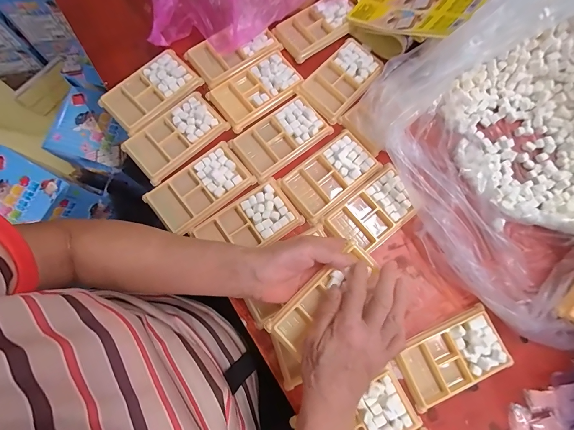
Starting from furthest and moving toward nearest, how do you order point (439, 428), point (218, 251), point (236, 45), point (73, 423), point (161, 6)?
1. point (236, 45)
2. point (161, 6)
3. point (439, 428)
4. point (218, 251)
5. point (73, 423)

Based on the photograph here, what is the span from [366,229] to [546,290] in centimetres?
23.5

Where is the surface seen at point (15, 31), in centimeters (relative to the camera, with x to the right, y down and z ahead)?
(-69.4, -46.9, 77.9)

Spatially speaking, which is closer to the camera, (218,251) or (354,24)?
(218,251)

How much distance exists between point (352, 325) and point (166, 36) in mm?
505

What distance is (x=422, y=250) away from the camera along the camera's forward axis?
16.59 inches

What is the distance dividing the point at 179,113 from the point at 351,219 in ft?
0.959

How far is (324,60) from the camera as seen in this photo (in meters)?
0.477

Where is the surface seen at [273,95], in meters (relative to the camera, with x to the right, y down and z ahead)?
(-0.020, -0.180, 0.459)

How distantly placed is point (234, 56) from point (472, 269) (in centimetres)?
46.4

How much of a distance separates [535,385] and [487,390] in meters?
0.060

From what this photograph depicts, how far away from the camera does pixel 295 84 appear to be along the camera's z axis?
1.524ft

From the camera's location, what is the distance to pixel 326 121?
46.3 centimetres

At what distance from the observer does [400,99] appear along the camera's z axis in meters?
0.418

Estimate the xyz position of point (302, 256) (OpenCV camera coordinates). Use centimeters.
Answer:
(1.5, 4.2, 30.8)

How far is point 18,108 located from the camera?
914 mm

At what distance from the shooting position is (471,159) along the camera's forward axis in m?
0.445

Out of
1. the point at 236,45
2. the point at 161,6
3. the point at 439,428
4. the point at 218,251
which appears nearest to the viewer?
the point at 218,251

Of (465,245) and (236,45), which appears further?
(236,45)

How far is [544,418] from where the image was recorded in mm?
373

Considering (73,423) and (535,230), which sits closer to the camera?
(73,423)

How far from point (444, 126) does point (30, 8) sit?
0.960 meters

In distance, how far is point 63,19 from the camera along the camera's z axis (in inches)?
30.36
